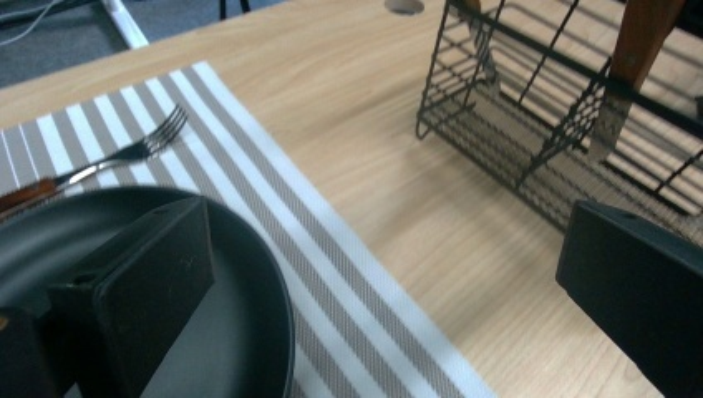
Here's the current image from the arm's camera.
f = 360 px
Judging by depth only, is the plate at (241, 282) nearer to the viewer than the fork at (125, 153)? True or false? true
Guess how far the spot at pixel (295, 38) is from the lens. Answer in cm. 39 cm
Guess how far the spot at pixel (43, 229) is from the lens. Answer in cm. 22 cm
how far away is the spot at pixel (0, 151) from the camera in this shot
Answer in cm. 28 cm
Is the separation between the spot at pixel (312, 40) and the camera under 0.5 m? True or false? true
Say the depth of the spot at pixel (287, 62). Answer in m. 0.37 m
